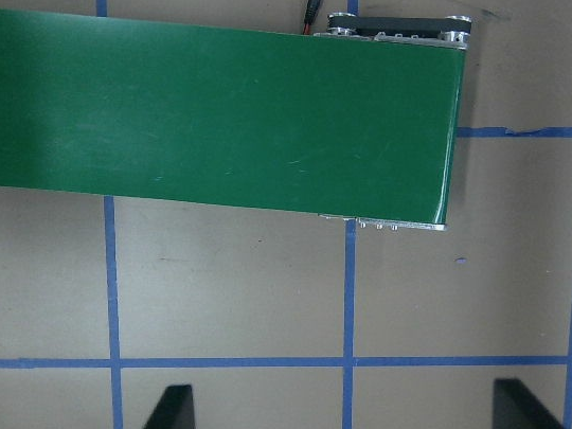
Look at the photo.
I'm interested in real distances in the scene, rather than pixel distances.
the spot at pixel (x=64, y=398) distance from the spot at pixel (x=325, y=101) = 415 mm
distance from the spot at pixel (x=519, y=373) to the spot at pixel (x=358, y=199) = 279 mm
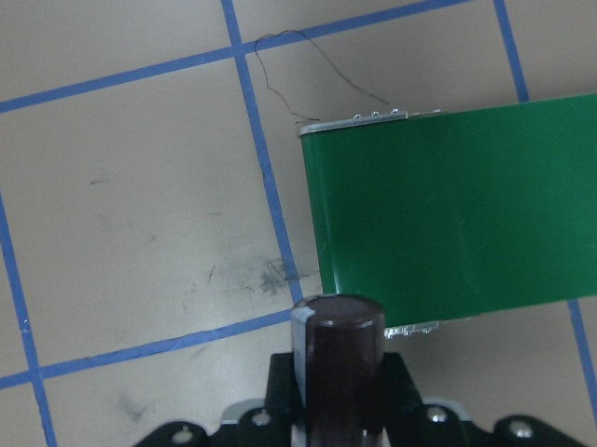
the spot at pixel (x=251, y=347) distance from the spot at pixel (x=404, y=128) = 229 mm
distance from the spot at pixel (x=331, y=379) to the spot at pixel (x=298, y=60) = 323 mm
